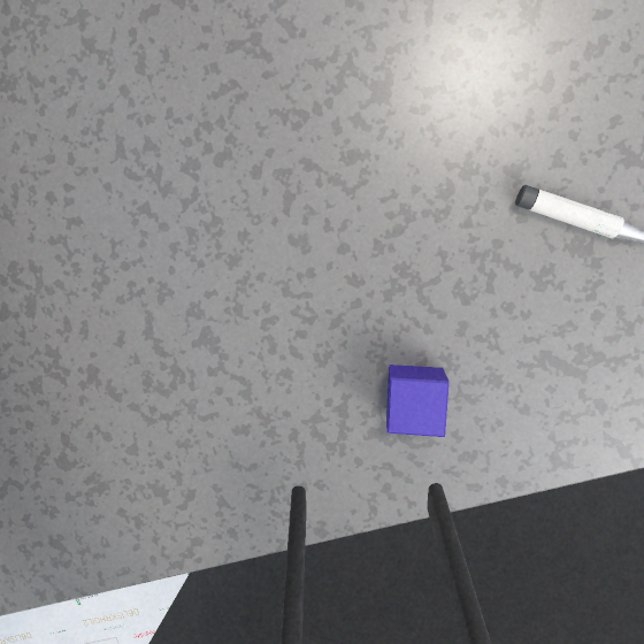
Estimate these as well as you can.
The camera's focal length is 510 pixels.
Input: Find the depth of the cube at (416, 400). [inches] No need to be exact.
Output: 14
Input: What depth does the camera see the marker at (576, 214) at? [inches] No need to be exact.
Output: 14
Input: How far is the marker at (576, 214) located from the surface at (91, 420)? [inches] No need to be exact.
Output: 17
Input: What's the camera depth reading for the surface at (407, 328)? [inches] No need to be exact.
Output: 16
Input: If I'm looking through this camera, how far away is the surface at (408, 615)? [inches] No need to be exact.
Output: 30
Input: What's the range from the camera to the surface at (50, 31)? [inches] No need to be exact.
Output: 15
